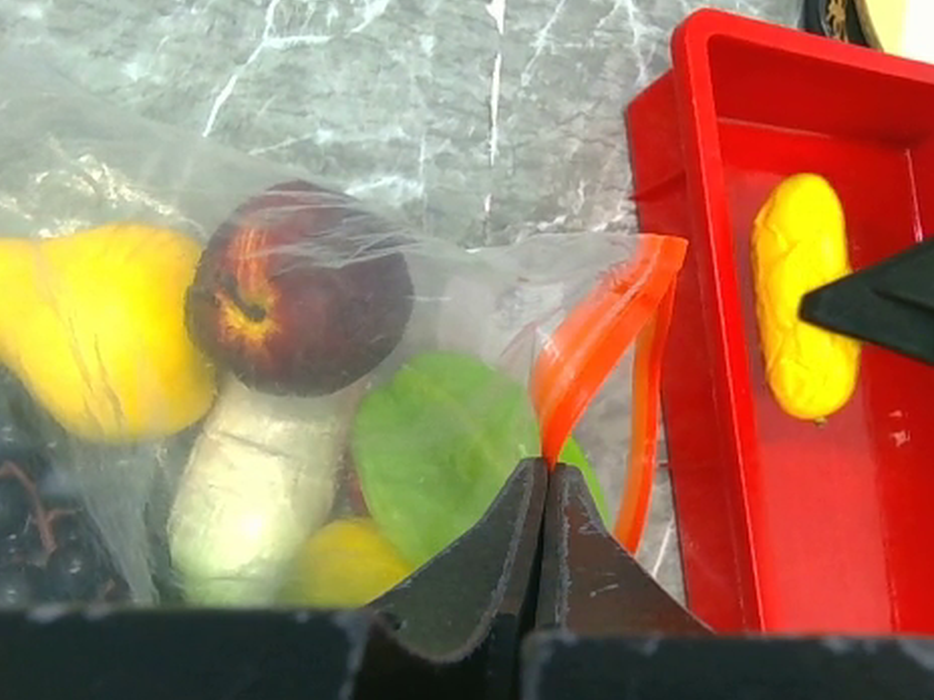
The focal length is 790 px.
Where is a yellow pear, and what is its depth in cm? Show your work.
Pixel: (79, 312)
Edge pixels: (67, 236), (89, 438)
Apparent size = sqrt((89 - 67)^2 + (438 - 236)^2) = 203 px
Actual size: about 6.6 cm
Depth = focal length * actual size / apparent size = 790 * 6.6 / 203 = 25.7 cm
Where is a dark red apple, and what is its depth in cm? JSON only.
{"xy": [298, 300], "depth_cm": 27.4}
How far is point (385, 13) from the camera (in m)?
0.370
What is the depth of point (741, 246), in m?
0.474
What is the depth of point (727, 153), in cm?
47.7
